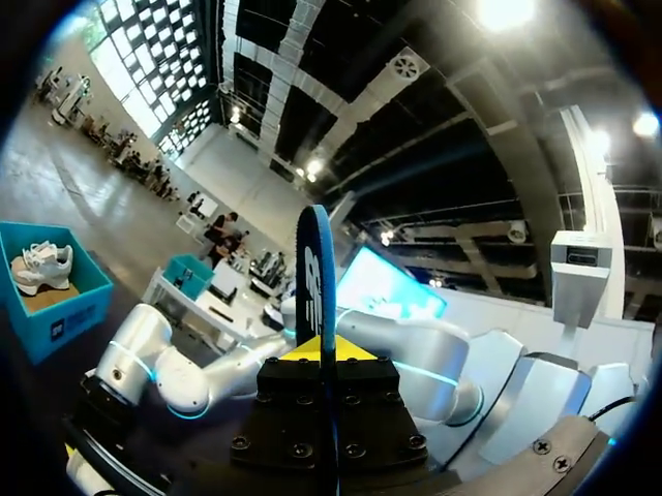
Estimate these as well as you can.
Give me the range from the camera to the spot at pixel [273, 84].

5.03 metres.

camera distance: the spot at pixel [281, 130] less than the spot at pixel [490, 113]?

Nope.

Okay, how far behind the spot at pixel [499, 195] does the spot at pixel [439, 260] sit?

3.35 metres.

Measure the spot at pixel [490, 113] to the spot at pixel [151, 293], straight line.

5.44 metres.

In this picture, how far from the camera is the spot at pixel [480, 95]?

2.55 metres.

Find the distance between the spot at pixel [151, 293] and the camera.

1.06 metres.

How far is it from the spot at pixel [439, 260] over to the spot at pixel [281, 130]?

7.34 metres.

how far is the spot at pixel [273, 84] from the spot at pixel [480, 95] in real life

5.61 metres.

